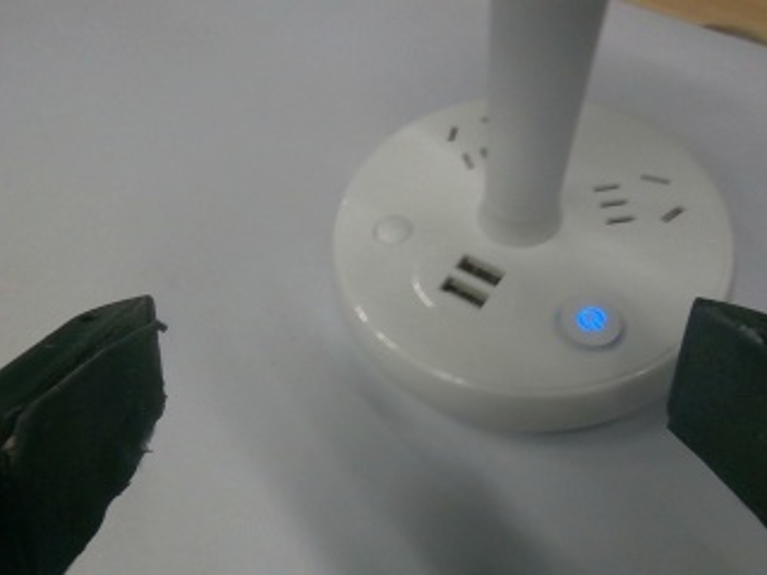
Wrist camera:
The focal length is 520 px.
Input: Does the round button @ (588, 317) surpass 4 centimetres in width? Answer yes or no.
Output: No
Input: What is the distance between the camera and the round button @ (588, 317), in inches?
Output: Around 5.3 inches
